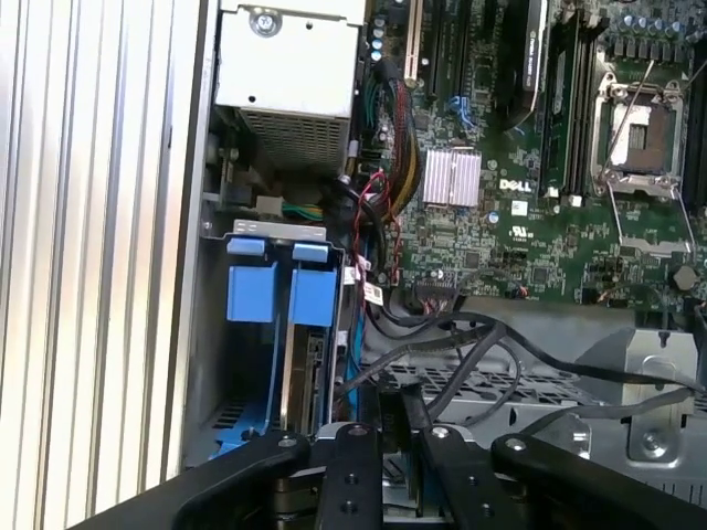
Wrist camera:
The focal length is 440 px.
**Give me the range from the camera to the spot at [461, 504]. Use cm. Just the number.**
7.6

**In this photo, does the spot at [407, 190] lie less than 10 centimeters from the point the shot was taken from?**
No.

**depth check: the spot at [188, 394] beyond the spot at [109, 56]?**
No.

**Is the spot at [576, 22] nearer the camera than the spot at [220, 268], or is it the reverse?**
spot at [220, 268]

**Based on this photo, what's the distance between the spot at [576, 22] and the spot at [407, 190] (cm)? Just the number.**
20.5

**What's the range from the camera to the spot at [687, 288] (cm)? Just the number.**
36.0

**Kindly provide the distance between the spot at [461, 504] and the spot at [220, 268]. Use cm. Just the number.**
19.1

